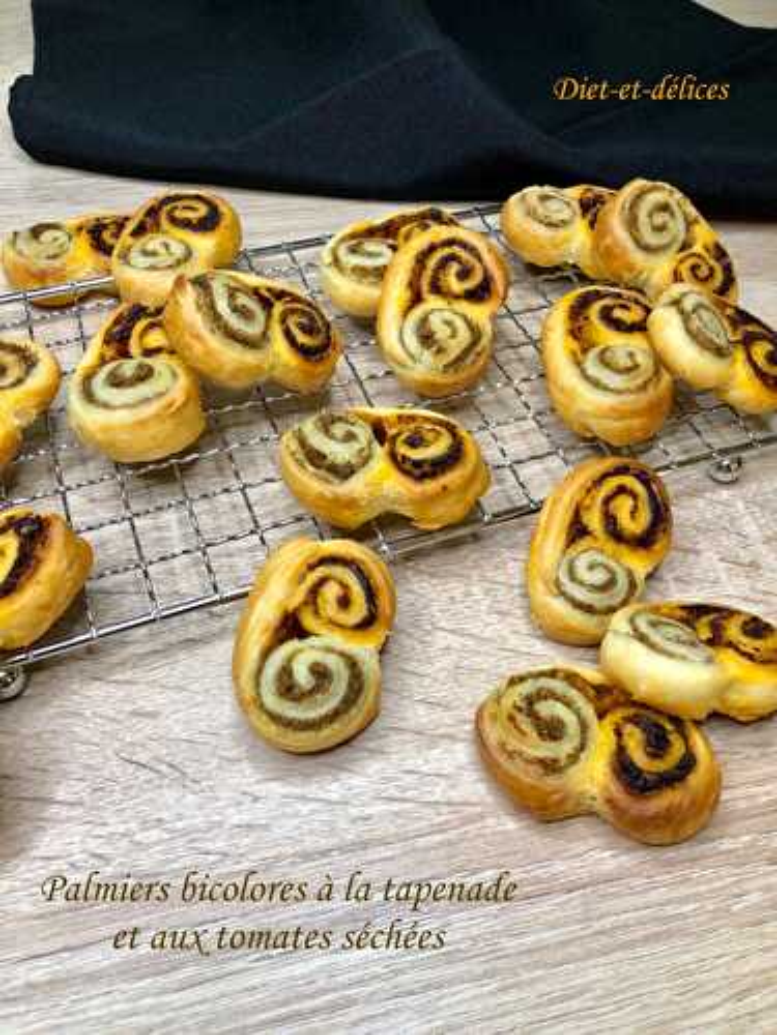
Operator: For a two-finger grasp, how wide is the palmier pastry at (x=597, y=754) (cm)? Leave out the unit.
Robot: 3.4
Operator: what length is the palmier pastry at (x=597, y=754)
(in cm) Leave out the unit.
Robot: 6.2
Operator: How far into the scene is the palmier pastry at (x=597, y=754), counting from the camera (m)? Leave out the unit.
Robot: 0.426
